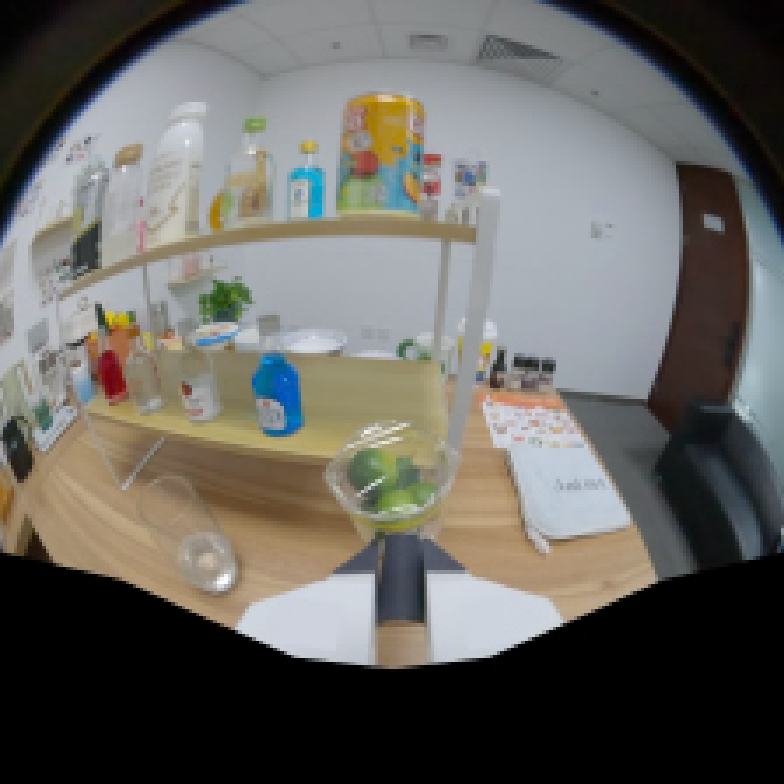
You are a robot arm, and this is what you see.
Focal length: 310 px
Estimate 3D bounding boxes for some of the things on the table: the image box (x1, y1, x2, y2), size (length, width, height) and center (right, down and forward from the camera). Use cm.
clear drinking glass: [140, 476, 238, 595], [7.1, 6.5, 13.6], [-19.1, 15.1, 22.3] cm

